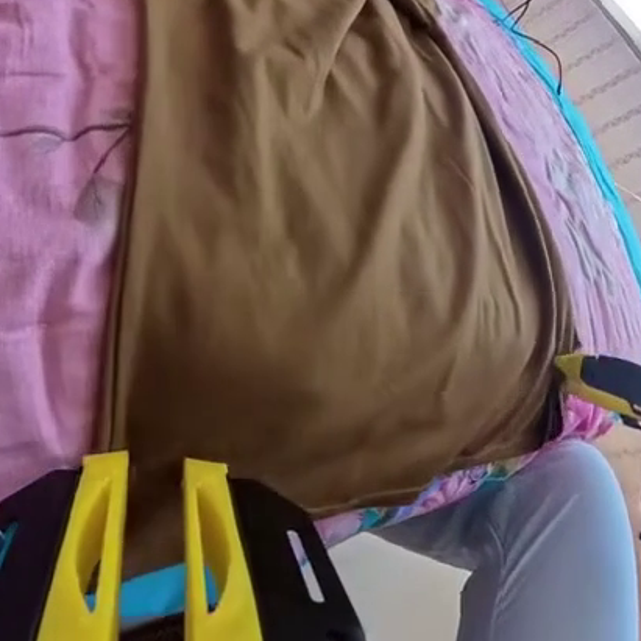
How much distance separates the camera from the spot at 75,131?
17.0 centimetres

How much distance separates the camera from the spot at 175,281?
17.0 centimetres

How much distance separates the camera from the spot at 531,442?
38.2 centimetres

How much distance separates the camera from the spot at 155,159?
18.4 centimetres

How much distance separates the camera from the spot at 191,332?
16.9 centimetres

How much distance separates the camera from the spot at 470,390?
29.1 centimetres

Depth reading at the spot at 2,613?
4.8 centimetres

